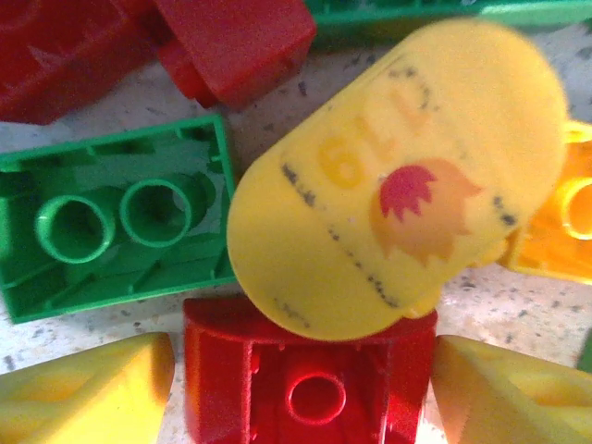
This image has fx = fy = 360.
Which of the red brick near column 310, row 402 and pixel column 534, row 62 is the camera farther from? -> The red brick near column 310, row 402
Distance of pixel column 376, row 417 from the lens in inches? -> 3.2 in
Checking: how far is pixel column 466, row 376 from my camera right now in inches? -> 2.9 in
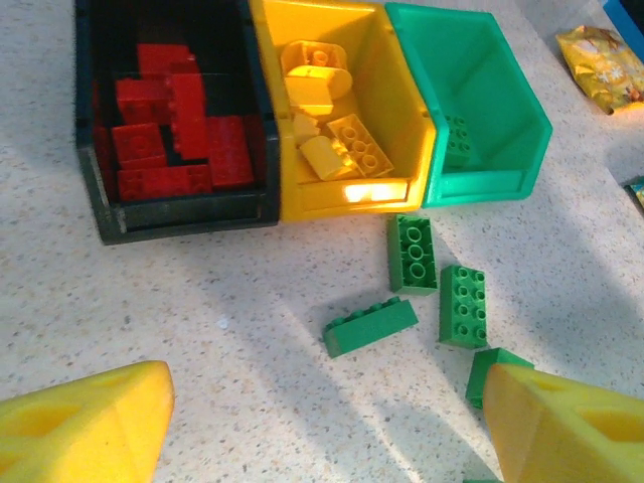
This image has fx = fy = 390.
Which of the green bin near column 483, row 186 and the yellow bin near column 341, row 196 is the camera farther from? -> The green bin
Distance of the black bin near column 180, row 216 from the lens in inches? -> 10.5 in
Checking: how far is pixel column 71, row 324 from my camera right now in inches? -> 10.1 in
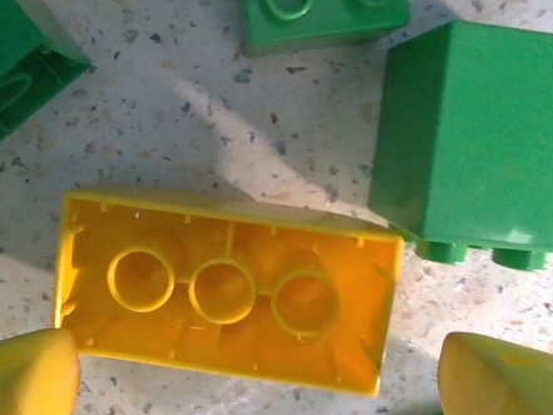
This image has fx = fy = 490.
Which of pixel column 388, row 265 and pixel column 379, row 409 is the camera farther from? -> Pixel column 379, row 409
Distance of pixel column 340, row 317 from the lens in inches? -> 3.9 in
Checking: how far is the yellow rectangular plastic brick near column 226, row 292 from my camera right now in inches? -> 3.8 in
